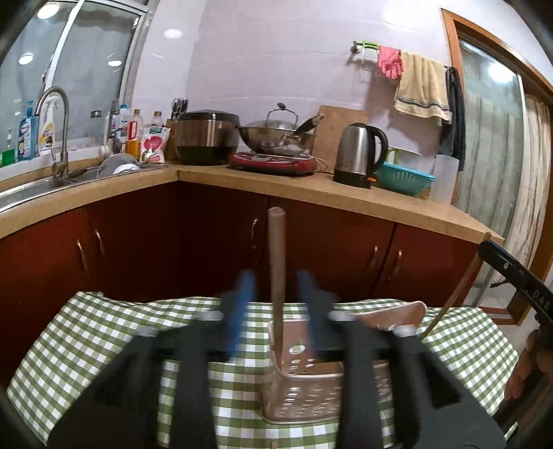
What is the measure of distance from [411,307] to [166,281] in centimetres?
79.7

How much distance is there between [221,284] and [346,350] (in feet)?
2.549

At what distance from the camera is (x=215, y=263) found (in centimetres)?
75.7

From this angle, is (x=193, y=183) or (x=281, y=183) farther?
(x=193, y=183)

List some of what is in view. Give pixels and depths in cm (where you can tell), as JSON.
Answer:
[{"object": "brown chopstick", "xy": [278, 276]}, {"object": "green checked tablecloth", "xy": [103, 345]}, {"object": "pink perforated utensil basket", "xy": [304, 387], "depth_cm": 13.0}, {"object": "sink", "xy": [31, 186]}]

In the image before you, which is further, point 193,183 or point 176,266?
point 176,266

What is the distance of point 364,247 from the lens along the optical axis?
1.830 ft

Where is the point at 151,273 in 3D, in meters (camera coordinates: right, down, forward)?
(-0.442, 0.178, 0.646)

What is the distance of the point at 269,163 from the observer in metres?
0.691

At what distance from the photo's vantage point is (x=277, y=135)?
71.9cm

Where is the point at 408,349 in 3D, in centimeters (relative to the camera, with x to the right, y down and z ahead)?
(5.0, 4.8, 5.9)

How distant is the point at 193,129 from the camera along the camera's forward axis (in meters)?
0.747

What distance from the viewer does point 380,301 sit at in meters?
0.449

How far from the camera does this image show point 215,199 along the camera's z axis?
0.675 metres

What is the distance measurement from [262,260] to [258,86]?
38.85 inches

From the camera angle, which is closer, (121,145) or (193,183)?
(193,183)

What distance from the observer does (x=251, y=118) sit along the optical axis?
1122mm

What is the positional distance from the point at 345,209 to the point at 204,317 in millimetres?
503
